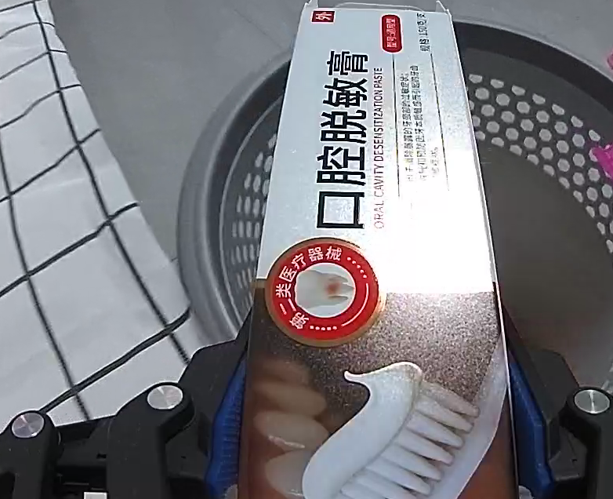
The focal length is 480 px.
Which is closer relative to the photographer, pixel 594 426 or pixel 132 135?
pixel 594 426

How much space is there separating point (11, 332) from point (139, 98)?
126.0 cm

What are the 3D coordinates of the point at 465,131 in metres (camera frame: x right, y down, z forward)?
(0.038, -0.028, 0.109)

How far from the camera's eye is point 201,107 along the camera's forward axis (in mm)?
1223

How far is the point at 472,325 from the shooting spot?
0.089 metres

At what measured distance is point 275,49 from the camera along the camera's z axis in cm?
132.7

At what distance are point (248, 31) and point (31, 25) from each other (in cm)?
126.4

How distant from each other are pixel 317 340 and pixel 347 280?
0.046 feet

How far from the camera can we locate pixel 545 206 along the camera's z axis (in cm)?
30.8

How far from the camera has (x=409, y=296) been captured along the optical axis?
0.094m

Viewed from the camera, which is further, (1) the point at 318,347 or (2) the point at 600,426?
(1) the point at 318,347

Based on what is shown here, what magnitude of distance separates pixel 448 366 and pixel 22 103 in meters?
0.222

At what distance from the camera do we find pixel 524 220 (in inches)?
12.77

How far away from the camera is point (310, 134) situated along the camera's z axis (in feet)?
0.374

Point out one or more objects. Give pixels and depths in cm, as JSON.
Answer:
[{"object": "long toothpaste box", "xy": [379, 257], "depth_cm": 9.8}, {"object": "grey perforated basket", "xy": [542, 132], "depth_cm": 28.2}]

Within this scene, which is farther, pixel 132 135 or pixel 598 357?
pixel 132 135

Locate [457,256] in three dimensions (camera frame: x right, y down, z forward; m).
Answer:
(0.031, 0.002, 0.095)

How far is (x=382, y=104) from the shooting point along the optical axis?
0.116m
